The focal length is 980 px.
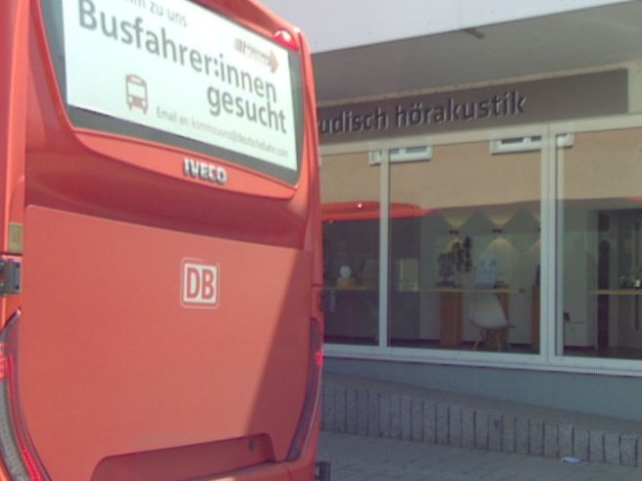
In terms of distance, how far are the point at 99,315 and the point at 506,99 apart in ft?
24.6

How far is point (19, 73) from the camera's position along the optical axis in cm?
312

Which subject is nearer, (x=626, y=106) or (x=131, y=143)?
(x=131, y=143)

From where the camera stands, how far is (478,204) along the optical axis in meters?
15.3

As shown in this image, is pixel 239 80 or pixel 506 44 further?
pixel 506 44

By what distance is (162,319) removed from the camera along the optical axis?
3.55 metres

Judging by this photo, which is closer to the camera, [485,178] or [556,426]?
[556,426]

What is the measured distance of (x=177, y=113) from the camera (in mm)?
3607

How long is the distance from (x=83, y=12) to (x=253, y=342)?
5.03 ft

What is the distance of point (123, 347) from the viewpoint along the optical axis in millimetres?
3373

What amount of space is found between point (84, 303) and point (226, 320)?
870 mm

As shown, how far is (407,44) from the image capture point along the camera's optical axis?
8529mm

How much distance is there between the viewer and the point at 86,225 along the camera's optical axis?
3.25 meters

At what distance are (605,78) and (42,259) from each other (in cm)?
758

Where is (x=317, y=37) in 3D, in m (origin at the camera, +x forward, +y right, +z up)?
(4.94, -0.03, 0.99)

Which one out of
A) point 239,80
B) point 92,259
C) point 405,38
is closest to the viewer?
point 92,259

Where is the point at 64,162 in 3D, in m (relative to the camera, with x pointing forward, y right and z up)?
(3.16, -0.85, 0.25)

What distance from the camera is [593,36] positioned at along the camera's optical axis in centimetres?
860

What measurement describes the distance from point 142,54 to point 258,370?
139cm

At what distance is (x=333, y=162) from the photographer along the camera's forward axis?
4.88 meters

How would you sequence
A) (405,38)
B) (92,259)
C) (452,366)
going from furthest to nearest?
(452,366), (405,38), (92,259)

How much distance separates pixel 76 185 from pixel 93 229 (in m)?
0.15

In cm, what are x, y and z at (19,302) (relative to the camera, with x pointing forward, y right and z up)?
(300, -96, -19)
